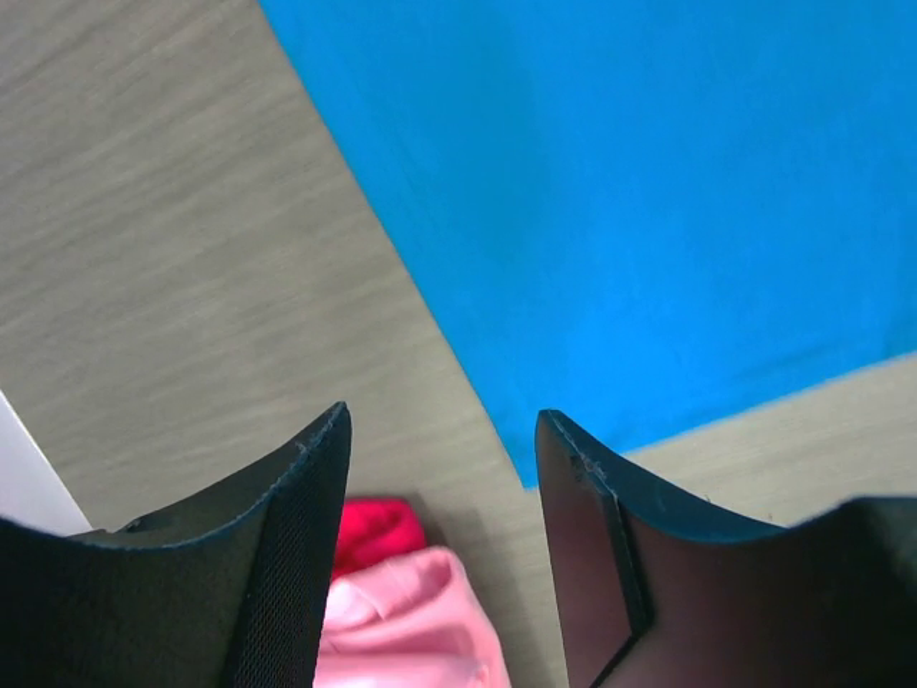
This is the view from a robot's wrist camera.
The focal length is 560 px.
How far does the blue cloth near (x=645, y=204) sit to either side of the jaws? [cm] Round it. Answer in JSON. Count right as positive. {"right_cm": 8}
What is the remaining forward travel for the fingers to reach the blue cloth near (x=645, y=204)? [cm] Round it. Answer in JSON. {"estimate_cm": 11}
